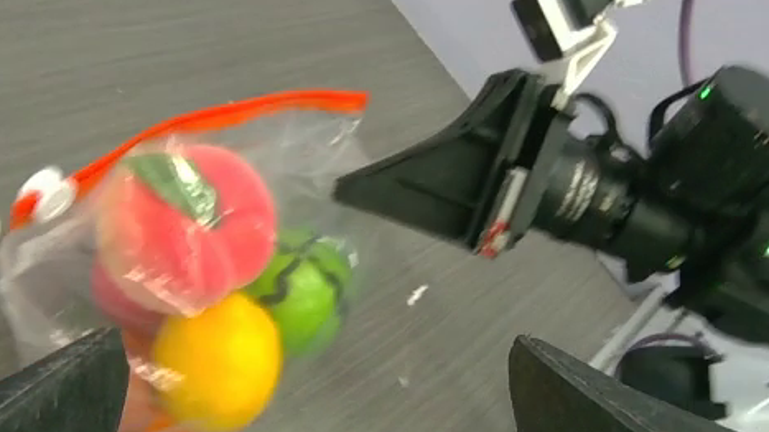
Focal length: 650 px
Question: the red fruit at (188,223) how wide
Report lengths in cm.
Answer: Approx. 7.9 cm.

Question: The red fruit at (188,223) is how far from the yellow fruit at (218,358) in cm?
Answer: Approx. 7.4 cm.

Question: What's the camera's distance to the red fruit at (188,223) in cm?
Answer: Approx. 27.8 cm.

